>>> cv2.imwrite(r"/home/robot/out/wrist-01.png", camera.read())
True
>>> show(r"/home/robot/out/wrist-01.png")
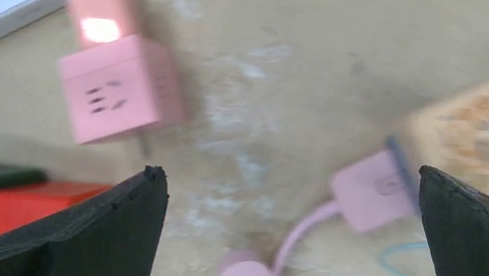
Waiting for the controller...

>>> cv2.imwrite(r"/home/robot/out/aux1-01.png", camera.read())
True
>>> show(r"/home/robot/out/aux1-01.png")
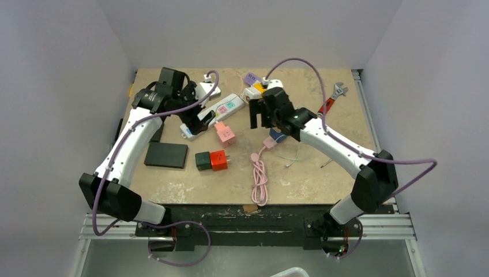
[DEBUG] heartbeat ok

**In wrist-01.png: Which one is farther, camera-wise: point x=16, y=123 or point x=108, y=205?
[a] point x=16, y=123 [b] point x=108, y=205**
a

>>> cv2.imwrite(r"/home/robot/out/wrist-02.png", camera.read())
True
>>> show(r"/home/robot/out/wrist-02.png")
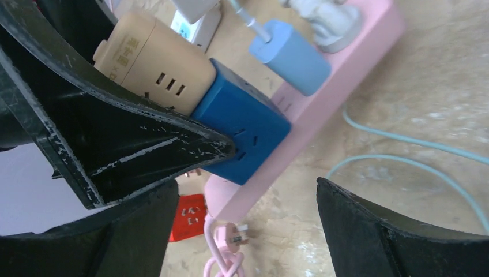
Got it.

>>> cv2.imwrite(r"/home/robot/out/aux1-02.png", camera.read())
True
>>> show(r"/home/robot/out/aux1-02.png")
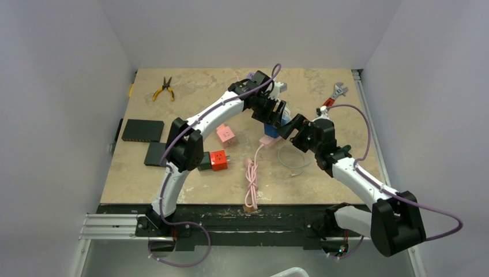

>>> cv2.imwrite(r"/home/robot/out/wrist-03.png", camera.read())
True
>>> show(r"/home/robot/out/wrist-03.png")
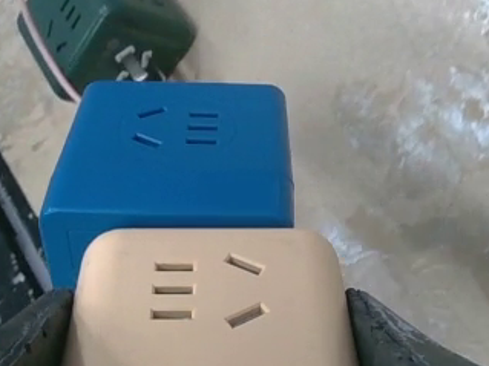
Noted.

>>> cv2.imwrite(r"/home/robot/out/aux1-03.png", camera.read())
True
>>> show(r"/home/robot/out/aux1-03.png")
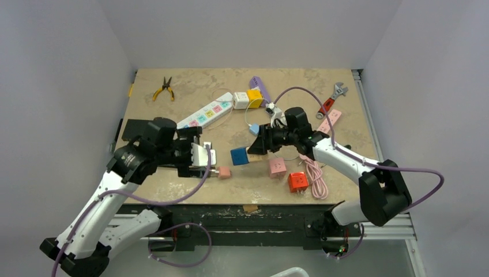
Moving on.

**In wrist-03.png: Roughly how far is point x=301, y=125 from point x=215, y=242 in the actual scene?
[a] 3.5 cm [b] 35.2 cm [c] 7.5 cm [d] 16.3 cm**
d

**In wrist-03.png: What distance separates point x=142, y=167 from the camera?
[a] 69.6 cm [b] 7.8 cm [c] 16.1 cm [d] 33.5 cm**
c

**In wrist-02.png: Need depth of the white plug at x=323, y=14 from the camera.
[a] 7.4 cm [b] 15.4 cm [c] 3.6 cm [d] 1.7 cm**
b

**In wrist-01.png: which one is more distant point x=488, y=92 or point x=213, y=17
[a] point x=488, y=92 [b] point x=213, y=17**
b

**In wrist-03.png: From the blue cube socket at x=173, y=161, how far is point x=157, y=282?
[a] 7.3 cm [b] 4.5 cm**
b

